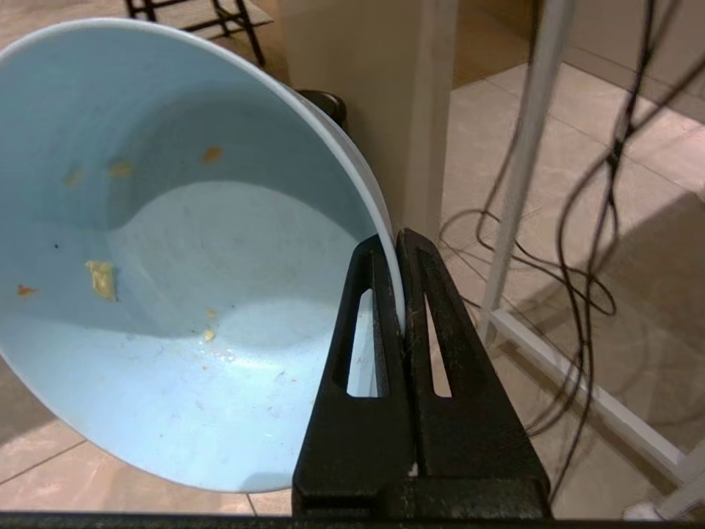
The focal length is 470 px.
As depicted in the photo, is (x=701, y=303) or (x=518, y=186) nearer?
(x=518, y=186)

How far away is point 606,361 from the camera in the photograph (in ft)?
2.86

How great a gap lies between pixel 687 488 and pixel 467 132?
3.539 ft

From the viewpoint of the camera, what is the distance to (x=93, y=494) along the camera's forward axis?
0.78 metres

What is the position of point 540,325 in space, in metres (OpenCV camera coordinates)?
(0.374, 0.122, 0.935)

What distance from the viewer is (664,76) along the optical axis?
54.26 inches

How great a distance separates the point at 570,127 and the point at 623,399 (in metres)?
0.88

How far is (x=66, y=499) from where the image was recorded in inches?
30.68

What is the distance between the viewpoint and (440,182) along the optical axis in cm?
89.4

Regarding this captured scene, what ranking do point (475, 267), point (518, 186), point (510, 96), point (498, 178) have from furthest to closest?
point (510, 96)
point (498, 178)
point (475, 267)
point (518, 186)

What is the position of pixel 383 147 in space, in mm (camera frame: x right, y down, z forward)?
(63, -233, 949)

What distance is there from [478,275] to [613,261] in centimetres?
30.2

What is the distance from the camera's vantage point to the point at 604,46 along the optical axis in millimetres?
1519

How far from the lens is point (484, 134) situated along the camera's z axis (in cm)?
140.7

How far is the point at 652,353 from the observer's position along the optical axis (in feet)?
2.88

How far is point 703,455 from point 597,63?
1.42 metres

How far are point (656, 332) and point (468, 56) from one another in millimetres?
1255

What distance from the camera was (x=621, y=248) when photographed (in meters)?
1.06

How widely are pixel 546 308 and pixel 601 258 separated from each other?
0.21 m

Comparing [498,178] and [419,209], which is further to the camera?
[498,178]

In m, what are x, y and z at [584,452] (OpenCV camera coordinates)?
(0.378, 0.306, 0.764)

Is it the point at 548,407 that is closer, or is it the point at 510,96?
the point at 548,407

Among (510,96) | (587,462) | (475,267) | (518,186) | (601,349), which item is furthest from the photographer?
(510,96)
